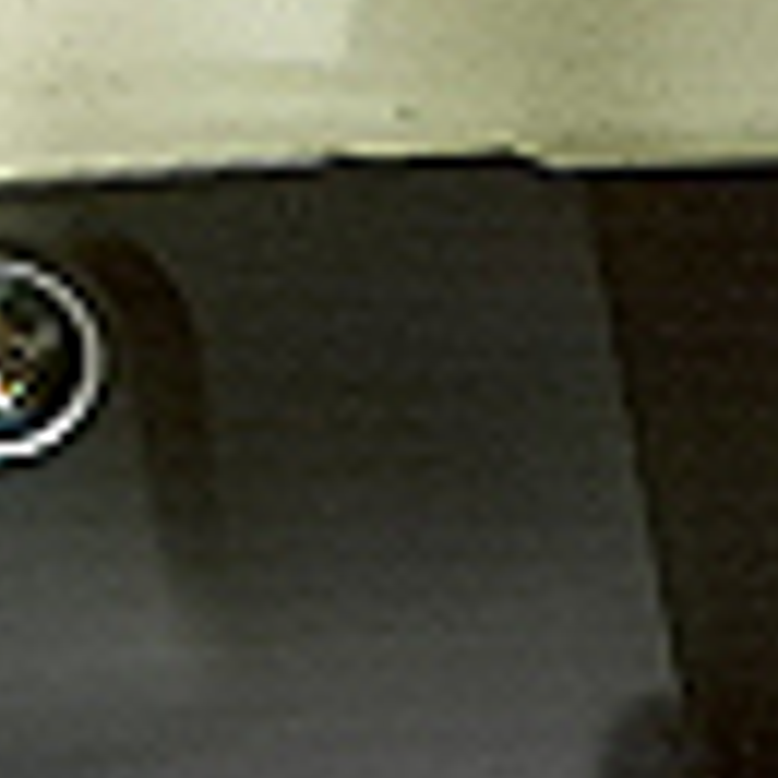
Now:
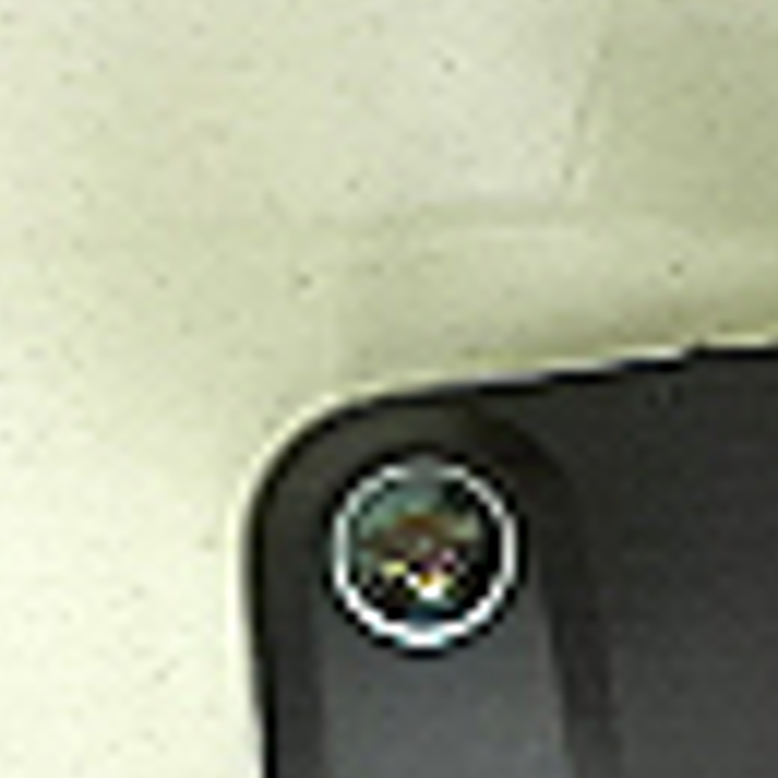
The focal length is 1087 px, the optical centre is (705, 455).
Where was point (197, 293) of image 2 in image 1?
out of view
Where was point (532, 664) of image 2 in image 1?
[119, 483]
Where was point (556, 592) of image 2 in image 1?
[150, 406]
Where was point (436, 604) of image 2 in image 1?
out of view
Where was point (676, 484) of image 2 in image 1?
[296, 294]
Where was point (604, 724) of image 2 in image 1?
[207, 544]
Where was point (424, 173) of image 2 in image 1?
out of view
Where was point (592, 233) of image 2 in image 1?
[308, 71]
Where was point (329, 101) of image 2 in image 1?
out of view
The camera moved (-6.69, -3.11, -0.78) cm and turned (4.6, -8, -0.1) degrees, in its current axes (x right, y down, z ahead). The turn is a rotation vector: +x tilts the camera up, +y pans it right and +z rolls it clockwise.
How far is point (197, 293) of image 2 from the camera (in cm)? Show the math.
In image 1: out of view, so can't triangulate
Depth ≈ 60.4 cm
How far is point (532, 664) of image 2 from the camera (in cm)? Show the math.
In image 1: (119, 483)
Lens distortion: small
With the camera's turn undone = (119, 483) rotated by (-4.6, 8, 0.1) degrees = (300, 566)
Parallax in x = 300 - 532 = -232 px
Pixels from centre = 300 - 705 = -405 px
Depth = (focal length · move right - pixels from centre · move ahead) / parallax = (1087 · (-6.69) - (-405) · (-0.78)) / (-232) = (-7272.03 - 315.9) / (-232) = -7587.93 / (-232) = 32.7 cm
